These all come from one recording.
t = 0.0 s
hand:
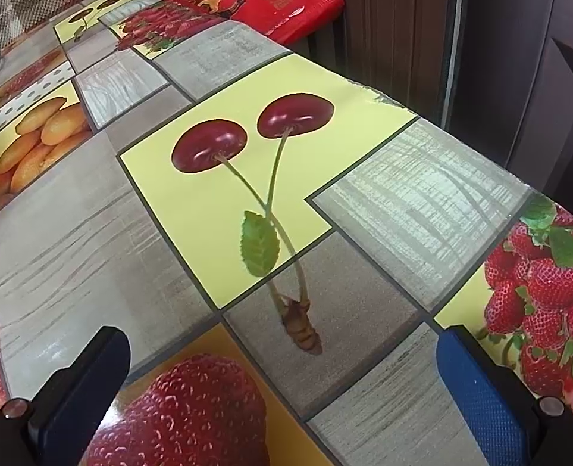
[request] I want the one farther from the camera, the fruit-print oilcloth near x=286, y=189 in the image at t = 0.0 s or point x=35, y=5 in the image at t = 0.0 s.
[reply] point x=35, y=5 in the image at t = 0.0 s
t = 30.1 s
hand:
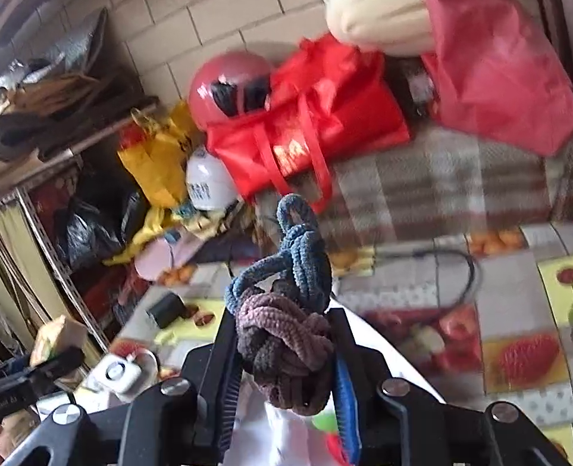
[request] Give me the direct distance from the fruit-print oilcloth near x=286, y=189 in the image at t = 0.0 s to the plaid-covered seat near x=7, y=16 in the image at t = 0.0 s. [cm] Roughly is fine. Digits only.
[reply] 70
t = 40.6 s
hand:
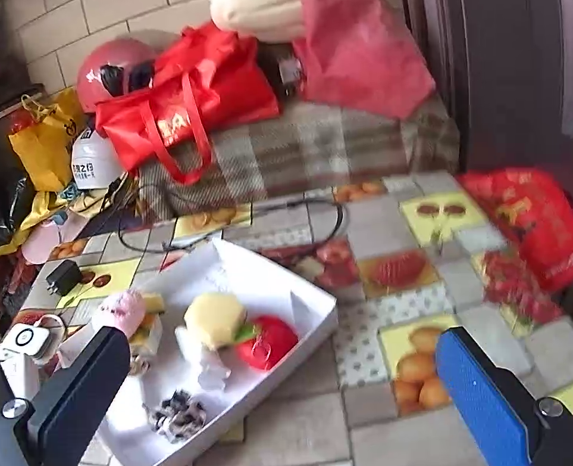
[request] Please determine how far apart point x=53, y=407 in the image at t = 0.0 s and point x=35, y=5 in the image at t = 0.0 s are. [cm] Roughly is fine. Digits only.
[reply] 72
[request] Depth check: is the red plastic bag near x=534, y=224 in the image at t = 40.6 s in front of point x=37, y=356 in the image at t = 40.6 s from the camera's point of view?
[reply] no
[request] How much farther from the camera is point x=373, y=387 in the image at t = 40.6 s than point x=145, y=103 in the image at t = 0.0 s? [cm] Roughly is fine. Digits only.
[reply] 15
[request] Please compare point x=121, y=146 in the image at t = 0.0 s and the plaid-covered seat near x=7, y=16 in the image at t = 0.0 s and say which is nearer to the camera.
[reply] point x=121, y=146 in the image at t = 0.0 s
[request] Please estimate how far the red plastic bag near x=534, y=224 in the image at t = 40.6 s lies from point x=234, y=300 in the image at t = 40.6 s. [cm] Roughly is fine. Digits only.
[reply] 61
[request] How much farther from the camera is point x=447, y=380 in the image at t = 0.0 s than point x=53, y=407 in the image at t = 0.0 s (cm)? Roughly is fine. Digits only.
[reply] 3
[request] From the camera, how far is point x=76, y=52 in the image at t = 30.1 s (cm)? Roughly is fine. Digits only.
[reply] 92
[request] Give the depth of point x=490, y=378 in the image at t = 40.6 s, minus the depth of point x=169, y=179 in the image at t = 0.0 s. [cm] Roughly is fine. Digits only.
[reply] -9
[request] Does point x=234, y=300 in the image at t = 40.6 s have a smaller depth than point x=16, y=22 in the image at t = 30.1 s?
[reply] yes
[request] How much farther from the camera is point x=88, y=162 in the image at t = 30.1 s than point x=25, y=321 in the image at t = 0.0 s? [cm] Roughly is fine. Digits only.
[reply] 102
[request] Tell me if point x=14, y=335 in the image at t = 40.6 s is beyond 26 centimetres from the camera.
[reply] yes
